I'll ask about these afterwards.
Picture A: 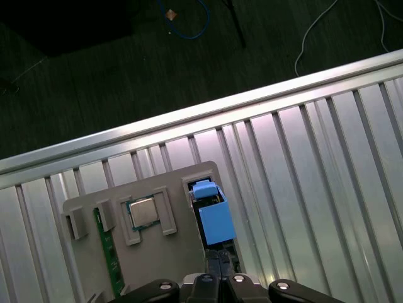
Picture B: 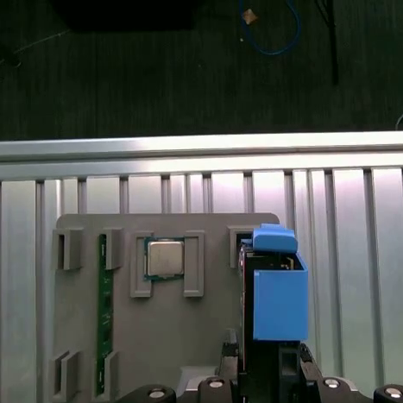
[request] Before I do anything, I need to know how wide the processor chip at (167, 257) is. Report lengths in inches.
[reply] about 1.2 inches
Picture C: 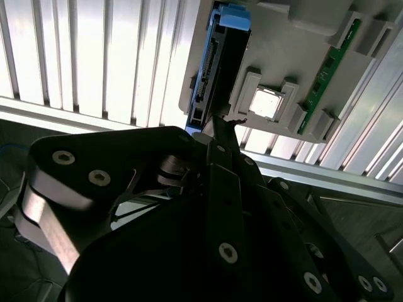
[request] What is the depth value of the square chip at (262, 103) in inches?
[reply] about 12.2 inches
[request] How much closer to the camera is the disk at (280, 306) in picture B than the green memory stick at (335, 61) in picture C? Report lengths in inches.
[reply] 5.5 inches
